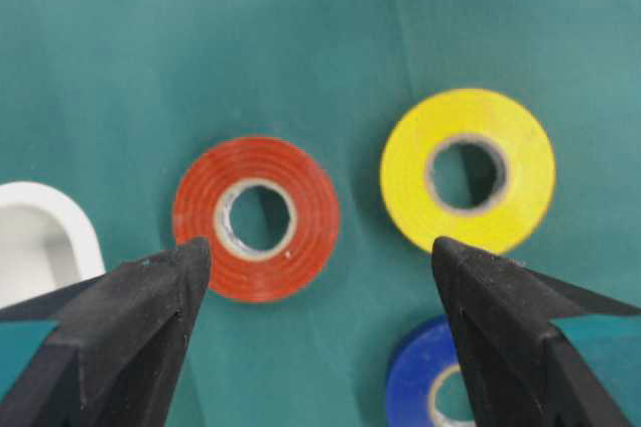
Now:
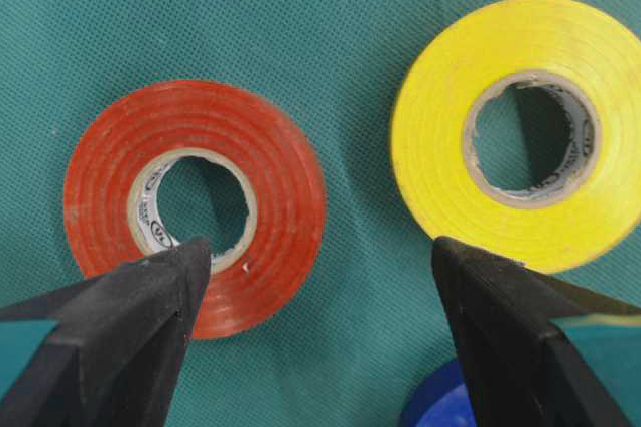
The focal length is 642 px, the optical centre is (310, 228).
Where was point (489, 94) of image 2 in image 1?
[441, 147]
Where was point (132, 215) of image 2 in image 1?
[216, 220]
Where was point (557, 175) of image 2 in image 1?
[487, 198]
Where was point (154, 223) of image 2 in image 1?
[228, 227]
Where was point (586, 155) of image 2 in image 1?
[502, 184]
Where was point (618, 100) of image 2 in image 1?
[519, 151]
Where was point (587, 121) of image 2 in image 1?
[501, 163]
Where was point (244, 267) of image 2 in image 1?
[287, 254]
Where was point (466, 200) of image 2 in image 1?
[427, 212]
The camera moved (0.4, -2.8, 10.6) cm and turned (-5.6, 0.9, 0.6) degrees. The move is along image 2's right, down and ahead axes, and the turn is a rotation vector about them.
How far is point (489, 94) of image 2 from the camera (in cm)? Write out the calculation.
Same point in image 1: (441, 147)
Lens distortion: small
With the camera's turn undone = (441, 147) rotated by (5.6, -0.9, -0.6) degrees = (432, 81)
Shift in x = 432 - 489 = -57 px
Pixels from centre = 432 - 310 = 122 px
Depth = (focal length * move right - pixels from centre * move ahead) / shift = (642 * 0.4 - 122 * 10.6) / (-57) = (256.8 - 1293.2) / (-57) = -1036.4 / (-57) = 18.2 cm
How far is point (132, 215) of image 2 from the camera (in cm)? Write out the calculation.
Same point in image 1: (216, 220)
Lens distortion: small
With the camera's turn undone = (216, 220) rotated by (5.6, -0.9, -0.6) degrees = (205, 158)
Shift in x = 205 - 132 = 73 px
Pixels from centre = 205 - 310 = -105 px
Depth = (focal length * move right - pixels from centre * move ahead) / shift = (642 * 0.4 - (-105) * 10.6) / 73 = (256.8 - (-1113)) / 73 = 1369.8 / 73 = 18.8 cm
